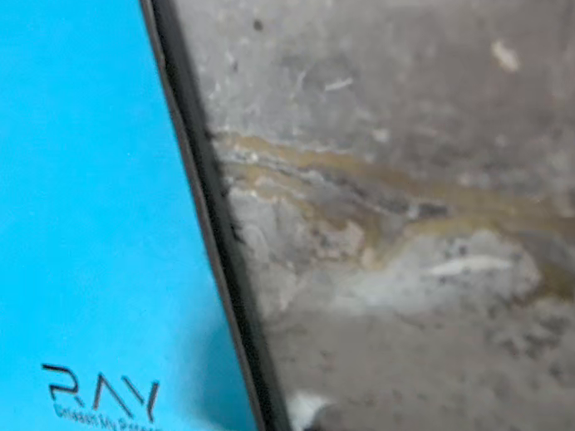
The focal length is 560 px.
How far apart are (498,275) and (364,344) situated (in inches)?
0.94

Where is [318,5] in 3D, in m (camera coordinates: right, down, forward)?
(0.004, -0.026, 0.071)

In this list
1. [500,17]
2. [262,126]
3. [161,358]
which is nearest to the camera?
[500,17]

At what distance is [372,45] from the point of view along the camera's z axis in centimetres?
6.9

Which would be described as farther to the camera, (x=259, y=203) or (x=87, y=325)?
(x=87, y=325)

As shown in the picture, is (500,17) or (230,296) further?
(230,296)

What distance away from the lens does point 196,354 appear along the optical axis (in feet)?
0.33

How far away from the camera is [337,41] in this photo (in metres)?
0.07

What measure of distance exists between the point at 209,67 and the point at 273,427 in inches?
2.35

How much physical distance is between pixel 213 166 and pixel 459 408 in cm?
4.8

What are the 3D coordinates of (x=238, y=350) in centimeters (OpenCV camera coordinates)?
(-0.9, 2.1, 9.6)

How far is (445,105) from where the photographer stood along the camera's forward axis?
6.6cm

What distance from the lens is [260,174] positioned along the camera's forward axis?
0.09m

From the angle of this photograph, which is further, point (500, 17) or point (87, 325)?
point (87, 325)

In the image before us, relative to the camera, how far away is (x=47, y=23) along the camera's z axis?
91 mm

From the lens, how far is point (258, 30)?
3.03 inches

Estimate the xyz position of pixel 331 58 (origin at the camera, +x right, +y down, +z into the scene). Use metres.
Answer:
(0.005, -0.019, 0.072)

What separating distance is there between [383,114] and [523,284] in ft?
0.08

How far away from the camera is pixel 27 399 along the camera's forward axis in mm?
139

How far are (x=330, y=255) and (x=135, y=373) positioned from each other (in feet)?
0.17

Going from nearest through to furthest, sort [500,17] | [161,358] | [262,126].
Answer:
[500,17]
[262,126]
[161,358]

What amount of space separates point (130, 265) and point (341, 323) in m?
0.04

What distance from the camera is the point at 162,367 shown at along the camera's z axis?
106 millimetres
